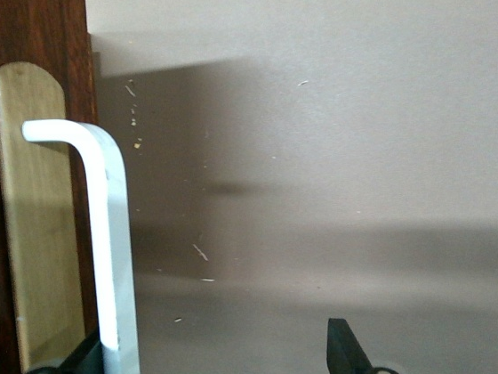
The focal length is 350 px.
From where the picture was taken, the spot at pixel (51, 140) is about 5.0 inches away.
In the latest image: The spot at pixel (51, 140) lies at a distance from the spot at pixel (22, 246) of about 1.6 inches.
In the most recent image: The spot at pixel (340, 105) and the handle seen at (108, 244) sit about 7.0 inches from each other.
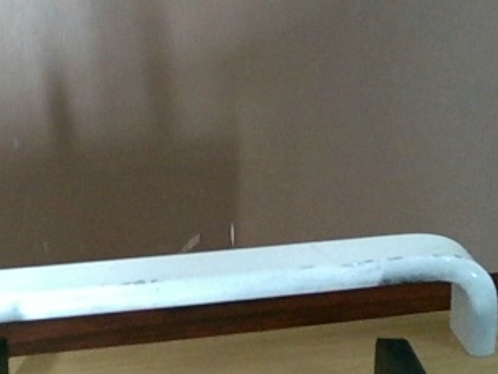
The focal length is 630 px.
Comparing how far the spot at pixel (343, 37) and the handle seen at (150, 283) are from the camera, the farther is the spot at pixel (343, 37).
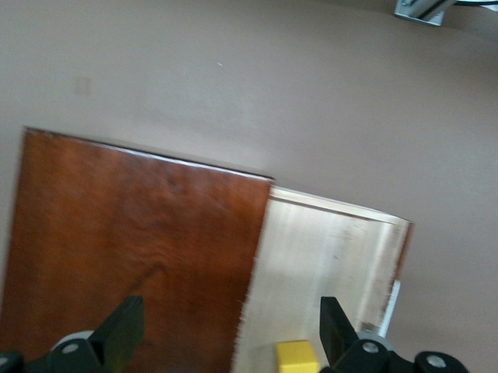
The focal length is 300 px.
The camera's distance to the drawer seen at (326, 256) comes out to 16.7 inches.
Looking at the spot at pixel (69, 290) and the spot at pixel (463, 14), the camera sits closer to the spot at pixel (69, 290).
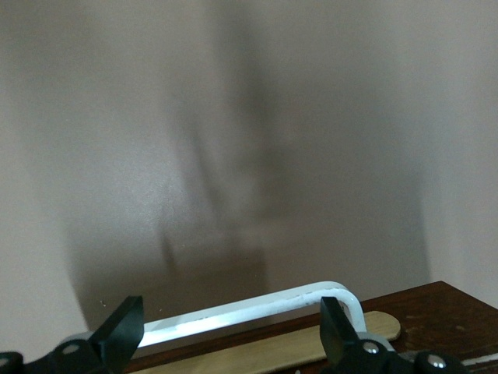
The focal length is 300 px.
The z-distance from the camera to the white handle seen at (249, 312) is 6.3 inches.
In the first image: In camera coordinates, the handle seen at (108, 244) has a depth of 4.7 inches.
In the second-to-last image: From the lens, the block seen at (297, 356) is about 16.0 inches away.
